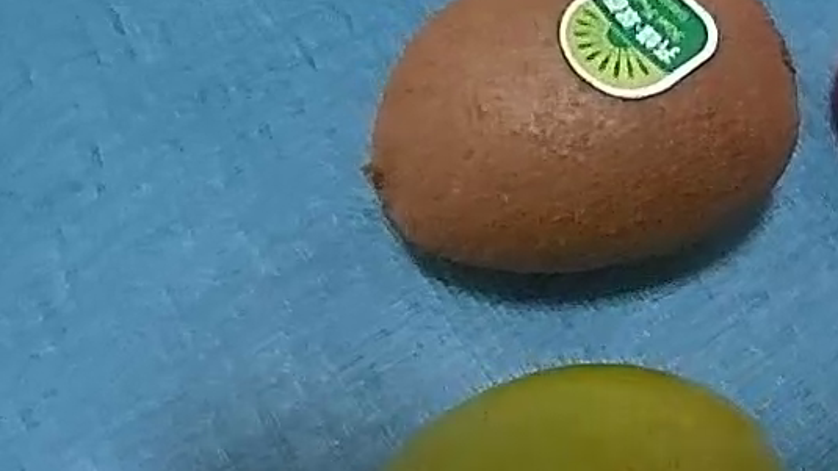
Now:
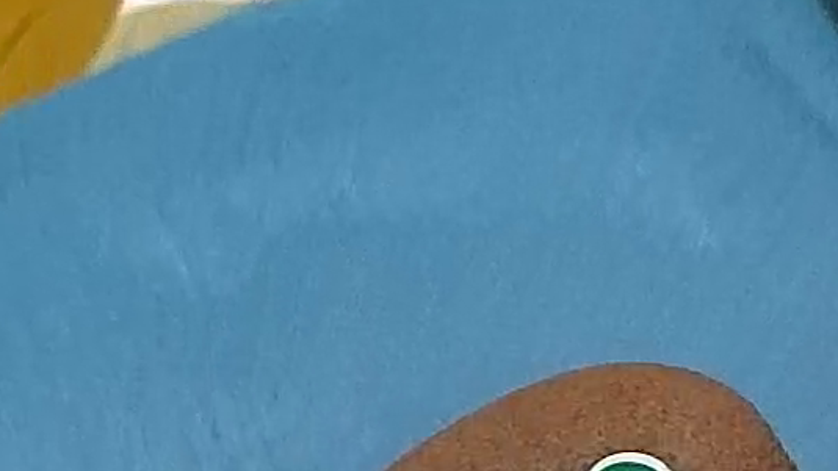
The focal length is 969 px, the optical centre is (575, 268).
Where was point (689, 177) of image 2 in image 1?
out of view
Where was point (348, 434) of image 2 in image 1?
[261, 10]
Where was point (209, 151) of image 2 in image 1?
out of view
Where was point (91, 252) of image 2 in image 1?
out of view
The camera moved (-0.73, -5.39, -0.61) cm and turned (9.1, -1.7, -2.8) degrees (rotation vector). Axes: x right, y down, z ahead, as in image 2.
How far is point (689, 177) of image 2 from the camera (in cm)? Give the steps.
Same point in image 1: out of view, so can't triangulate
Depth: about 21.7 cm
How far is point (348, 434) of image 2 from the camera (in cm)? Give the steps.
Same point in image 1: (261, 10)
Lens distortion: too large to triangulate
Depth: about 17.7 cm
